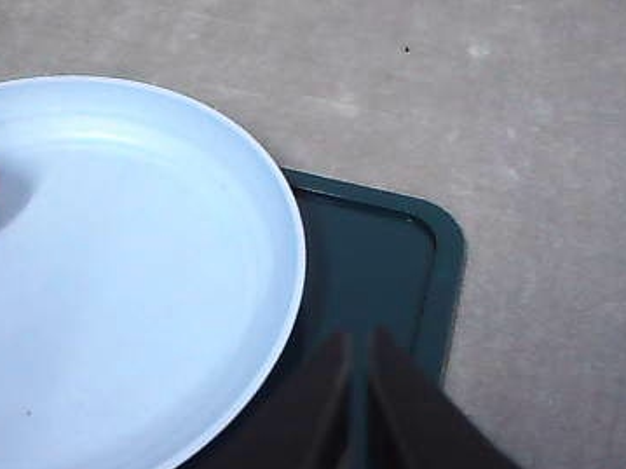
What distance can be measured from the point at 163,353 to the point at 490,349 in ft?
0.426

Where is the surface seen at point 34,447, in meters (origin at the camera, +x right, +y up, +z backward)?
(-0.095, -0.072, -0.286)

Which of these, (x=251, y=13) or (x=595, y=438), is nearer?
(x=595, y=438)

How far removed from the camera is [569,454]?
0.299 meters

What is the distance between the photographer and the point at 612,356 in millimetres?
323

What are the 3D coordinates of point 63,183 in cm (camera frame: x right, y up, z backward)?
(-11.0, 2.3, -35.5)

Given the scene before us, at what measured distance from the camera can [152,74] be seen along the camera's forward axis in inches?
16.26

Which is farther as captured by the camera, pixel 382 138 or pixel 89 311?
pixel 382 138

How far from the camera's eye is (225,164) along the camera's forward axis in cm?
34.9

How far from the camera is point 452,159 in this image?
1.265ft

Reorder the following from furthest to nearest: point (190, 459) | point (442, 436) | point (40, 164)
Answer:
point (40, 164), point (190, 459), point (442, 436)

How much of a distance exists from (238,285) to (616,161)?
202 millimetres

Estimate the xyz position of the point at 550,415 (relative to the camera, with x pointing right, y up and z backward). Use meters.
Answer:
(0.091, -0.069, -0.307)

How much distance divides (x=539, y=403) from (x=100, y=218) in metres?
0.197

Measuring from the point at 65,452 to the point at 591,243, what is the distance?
235 mm

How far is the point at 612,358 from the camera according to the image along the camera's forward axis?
12.70 inches

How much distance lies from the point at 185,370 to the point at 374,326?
7.6 cm

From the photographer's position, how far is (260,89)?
409mm

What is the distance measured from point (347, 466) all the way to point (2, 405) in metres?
0.220

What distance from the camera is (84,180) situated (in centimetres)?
35.6

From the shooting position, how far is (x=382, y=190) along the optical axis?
0.361 metres

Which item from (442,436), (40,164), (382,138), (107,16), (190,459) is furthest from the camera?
(107,16)

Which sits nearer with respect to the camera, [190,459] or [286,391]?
[286,391]
